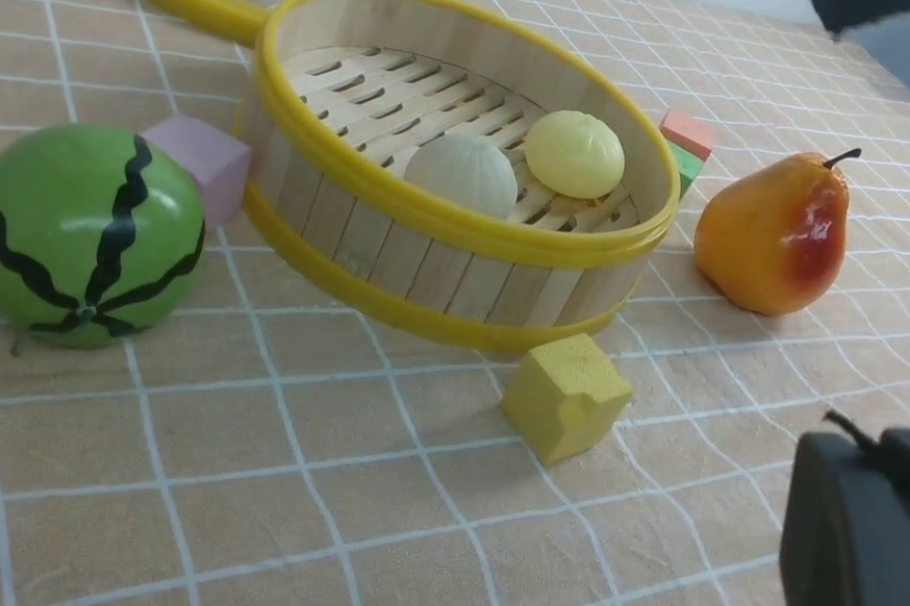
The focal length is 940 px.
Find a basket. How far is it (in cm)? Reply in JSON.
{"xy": [394, 68], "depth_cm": 54.5}
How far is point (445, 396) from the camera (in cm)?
38.8
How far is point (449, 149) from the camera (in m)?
0.43
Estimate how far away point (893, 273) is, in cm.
66.0
